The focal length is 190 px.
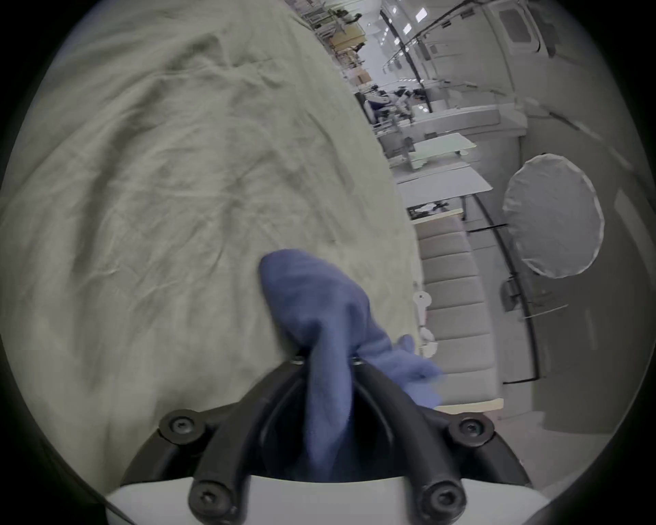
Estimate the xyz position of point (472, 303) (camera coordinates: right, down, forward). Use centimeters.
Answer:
(71.4, 19.8, 78.1)

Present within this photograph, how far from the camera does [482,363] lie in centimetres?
61.0

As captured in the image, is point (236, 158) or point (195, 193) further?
point (236, 158)

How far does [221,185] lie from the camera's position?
0.083 metres

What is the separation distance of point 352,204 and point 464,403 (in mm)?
941

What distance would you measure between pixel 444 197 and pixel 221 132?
3107 mm

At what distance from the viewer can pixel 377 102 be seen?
9.439 feet

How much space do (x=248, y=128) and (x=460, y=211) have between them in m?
1.397

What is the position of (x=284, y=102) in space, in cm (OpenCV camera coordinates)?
(-4.3, -15.6, 14.4)

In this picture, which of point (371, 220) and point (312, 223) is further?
point (371, 220)

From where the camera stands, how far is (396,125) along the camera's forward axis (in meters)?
3.162

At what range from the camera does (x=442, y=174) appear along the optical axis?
9.479 feet

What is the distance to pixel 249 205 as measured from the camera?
100 mm

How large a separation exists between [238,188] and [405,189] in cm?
357.6

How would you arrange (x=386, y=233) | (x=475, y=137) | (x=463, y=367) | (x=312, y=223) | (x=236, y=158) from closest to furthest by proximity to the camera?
(x=236, y=158), (x=312, y=223), (x=386, y=233), (x=463, y=367), (x=475, y=137)

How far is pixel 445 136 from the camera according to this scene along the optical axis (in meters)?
3.331

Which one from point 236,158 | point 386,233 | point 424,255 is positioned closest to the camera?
point 236,158

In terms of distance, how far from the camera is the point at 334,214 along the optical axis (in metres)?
0.192

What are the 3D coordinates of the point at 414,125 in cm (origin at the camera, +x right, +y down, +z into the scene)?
(242.4, -387.7, 423.7)

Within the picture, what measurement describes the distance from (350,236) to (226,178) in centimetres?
15.3

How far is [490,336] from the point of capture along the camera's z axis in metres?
0.655

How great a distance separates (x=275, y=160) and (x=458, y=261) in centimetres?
111.6

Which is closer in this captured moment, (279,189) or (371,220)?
(279,189)
